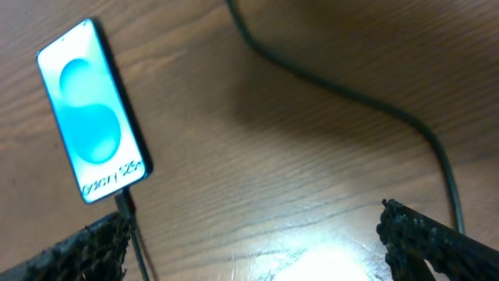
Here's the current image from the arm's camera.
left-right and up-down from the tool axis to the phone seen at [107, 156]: Left 12.2 centimetres, down 3.3 centimetres.
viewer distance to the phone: 21.9 centimetres.
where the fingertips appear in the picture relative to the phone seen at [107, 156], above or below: Below.
